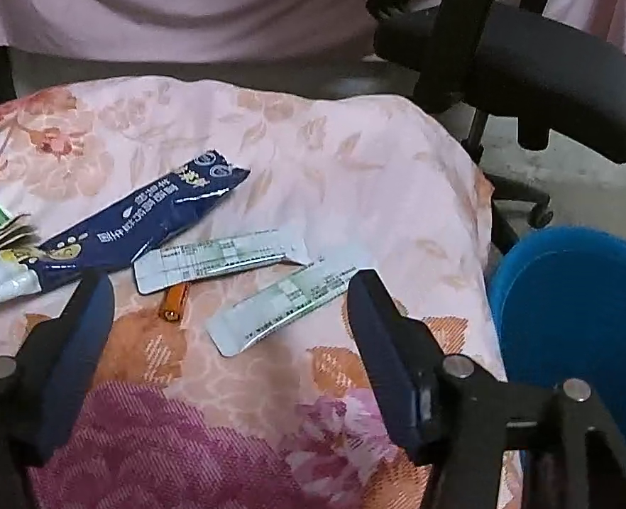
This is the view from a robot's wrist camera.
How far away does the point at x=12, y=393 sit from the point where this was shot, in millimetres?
62 millimeters
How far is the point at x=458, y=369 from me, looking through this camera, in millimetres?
82 millimeters
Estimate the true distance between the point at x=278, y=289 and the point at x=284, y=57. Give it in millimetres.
896 millimeters
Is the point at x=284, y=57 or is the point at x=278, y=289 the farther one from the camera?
The point at x=284, y=57
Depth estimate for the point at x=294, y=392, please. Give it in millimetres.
153 millimeters
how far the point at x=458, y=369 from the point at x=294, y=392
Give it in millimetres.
83 millimeters
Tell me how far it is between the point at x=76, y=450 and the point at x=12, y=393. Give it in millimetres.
77 millimeters
